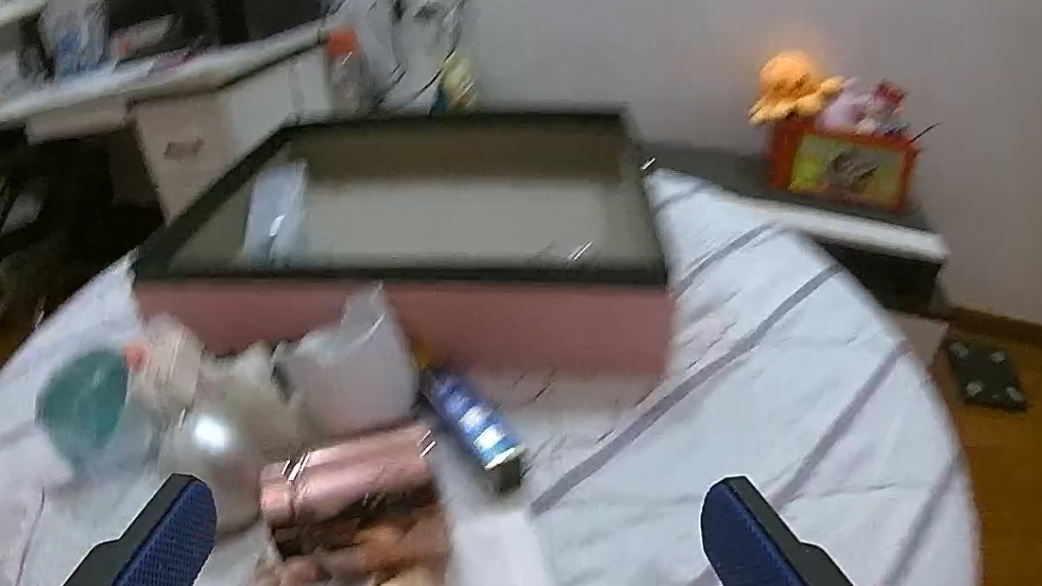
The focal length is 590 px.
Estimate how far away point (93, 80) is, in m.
1.40
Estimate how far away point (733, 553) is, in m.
0.09
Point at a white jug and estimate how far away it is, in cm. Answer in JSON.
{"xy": [353, 370], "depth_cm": 23.5}
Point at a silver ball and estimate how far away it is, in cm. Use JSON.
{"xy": [212, 450], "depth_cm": 20.0}
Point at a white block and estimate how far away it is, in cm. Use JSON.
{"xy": [500, 577], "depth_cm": 17.2}
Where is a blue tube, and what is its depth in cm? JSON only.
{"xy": [476, 426], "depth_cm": 23.1}
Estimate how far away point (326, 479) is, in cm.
15.8
